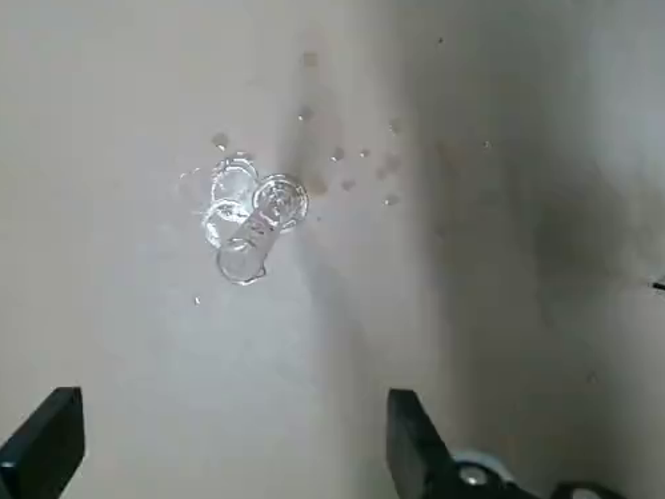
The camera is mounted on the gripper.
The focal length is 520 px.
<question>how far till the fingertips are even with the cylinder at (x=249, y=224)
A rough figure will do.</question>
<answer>Approximately 17 in.</answer>
